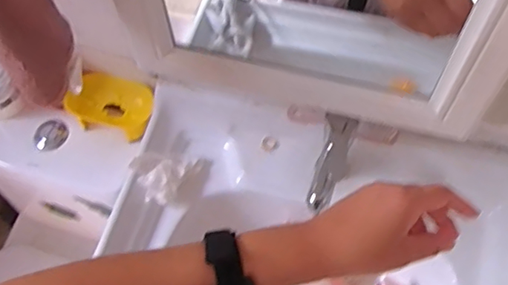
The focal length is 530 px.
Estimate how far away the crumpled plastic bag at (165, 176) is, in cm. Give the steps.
Opposite edges: (128, 166), (207, 175)
Real span ≈ 12.5 cm
Span in pixels = √((207 - 128)² + (175 - 166)²) = 80 px
Depth = focal length × real span / span in pixels = 530 × 12.5 / 80 = 82.8 cm
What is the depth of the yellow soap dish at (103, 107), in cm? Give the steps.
Opposite edges: (65, 95), (149, 118)
Real span ≈ 14.6 cm
Span in pixels = √((149 - 65)² + (118 - 95)²) = 87 px
Depth = focal length × real span / span in pixels = 530 × 14.6 / 87 = 88.9 cm
